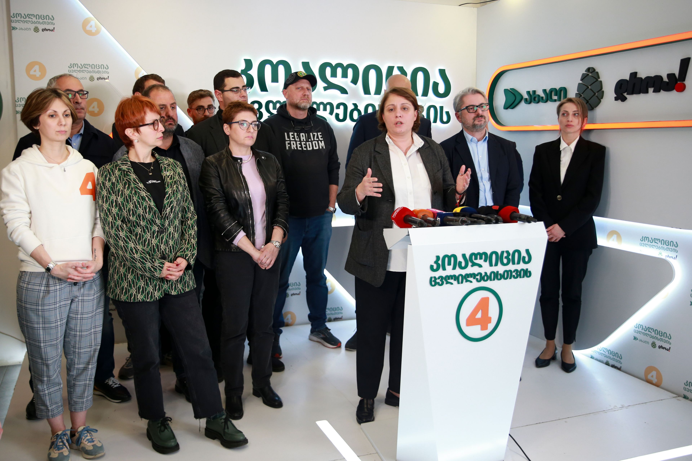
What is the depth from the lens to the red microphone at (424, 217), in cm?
233.0
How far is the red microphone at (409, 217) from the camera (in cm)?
234.2
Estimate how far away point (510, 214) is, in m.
2.38
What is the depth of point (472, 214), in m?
2.35
